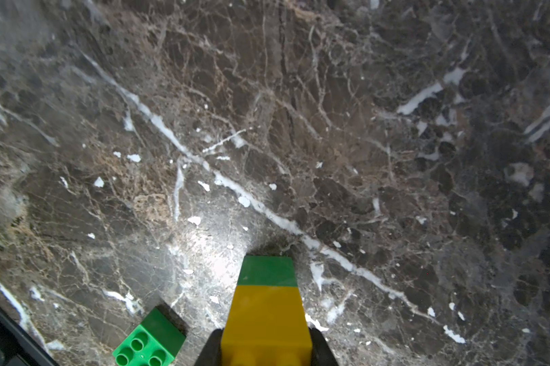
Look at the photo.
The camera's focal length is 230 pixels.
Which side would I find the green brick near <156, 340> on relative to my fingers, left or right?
left
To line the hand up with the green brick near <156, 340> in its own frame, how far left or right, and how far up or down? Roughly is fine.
0.07 meters to the left and 0.05 meters down
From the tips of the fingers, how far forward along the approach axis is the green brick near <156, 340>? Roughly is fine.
0.04 meters
